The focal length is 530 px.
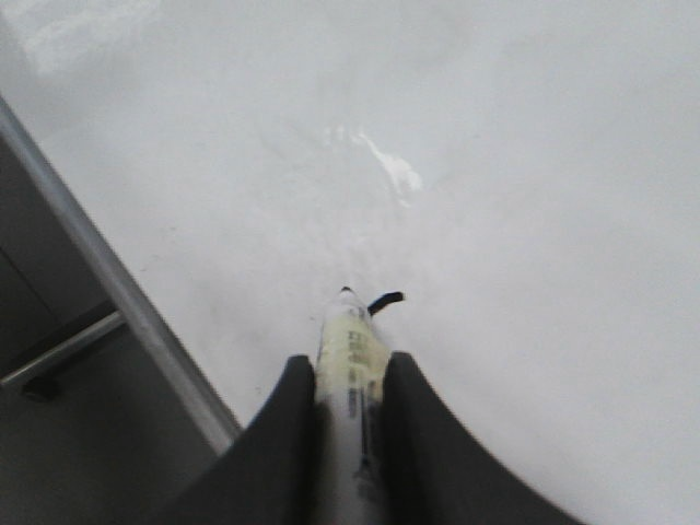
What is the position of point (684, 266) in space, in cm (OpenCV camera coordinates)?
(10.2, 0.5, 16.6)

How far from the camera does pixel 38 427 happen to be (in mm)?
1213

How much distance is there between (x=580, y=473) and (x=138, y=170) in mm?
281

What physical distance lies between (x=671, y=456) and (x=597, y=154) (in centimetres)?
9.8

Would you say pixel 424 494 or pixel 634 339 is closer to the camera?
pixel 424 494

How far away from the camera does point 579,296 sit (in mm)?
183

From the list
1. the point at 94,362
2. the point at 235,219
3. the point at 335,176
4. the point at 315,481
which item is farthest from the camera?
the point at 94,362

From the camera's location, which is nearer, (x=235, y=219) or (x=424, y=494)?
(x=424, y=494)

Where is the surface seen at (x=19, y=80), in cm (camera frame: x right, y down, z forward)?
(-25.9, -13.2, 41.7)

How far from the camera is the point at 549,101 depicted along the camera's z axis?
19.2 cm

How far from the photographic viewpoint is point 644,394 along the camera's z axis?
0.559 feet

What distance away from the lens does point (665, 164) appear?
170 millimetres

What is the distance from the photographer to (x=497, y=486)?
6.8cm

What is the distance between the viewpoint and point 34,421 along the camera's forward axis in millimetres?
1219

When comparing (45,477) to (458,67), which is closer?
(458,67)

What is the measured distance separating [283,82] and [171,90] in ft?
0.288

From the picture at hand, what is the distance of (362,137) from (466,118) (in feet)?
0.159

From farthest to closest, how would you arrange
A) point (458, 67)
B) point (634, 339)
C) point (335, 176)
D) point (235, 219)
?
point (235, 219) > point (335, 176) > point (458, 67) > point (634, 339)

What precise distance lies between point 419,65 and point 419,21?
0.018 meters

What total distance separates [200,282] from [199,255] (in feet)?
0.049

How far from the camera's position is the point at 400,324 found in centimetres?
22.2

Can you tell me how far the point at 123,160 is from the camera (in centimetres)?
33.6

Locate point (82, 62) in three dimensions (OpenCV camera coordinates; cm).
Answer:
(-18.6, -12.9, 37.0)
